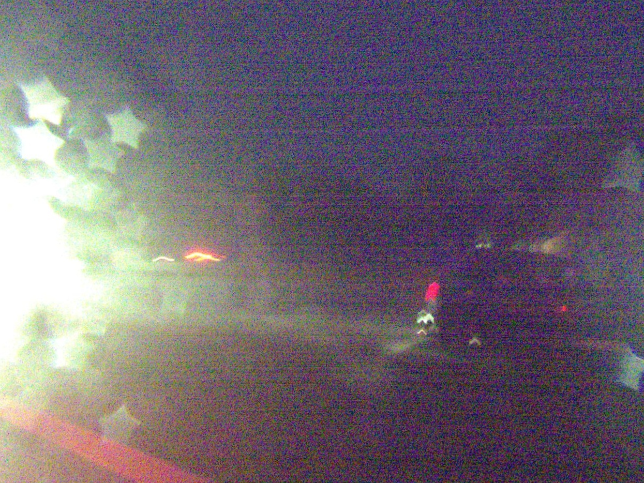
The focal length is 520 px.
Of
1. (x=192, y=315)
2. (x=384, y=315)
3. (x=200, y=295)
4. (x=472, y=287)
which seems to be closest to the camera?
(x=472, y=287)

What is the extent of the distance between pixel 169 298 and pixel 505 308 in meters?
10.4

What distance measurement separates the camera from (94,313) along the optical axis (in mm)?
11317

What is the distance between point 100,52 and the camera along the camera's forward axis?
1.25m

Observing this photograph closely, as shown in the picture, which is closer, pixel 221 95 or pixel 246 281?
pixel 221 95

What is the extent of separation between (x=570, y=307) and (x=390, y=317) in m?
2.21

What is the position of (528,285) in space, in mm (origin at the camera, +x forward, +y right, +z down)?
(6792, 2596, 536)

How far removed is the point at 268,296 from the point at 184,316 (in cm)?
468

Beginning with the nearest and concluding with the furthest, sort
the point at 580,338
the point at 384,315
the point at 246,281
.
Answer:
the point at 580,338, the point at 384,315, the point at 246,281

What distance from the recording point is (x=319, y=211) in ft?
243

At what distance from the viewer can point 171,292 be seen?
53.5 ft

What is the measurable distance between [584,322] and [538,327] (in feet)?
1.95

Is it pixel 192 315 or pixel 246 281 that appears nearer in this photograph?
pixel 192 315

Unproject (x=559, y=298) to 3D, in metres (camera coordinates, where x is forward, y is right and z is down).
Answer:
(6.01, 2.63, 0.62)

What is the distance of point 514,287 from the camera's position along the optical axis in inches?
258

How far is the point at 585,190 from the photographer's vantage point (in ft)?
159

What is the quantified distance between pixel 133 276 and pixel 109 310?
42.3 ft

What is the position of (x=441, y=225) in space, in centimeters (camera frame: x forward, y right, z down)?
(4765, 1066, -141)

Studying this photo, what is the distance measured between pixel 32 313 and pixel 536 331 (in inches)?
413

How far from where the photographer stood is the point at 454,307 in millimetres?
6763

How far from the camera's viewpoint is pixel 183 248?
7.65 ft

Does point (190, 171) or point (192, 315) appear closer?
point (190, 171)

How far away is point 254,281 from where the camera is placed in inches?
757
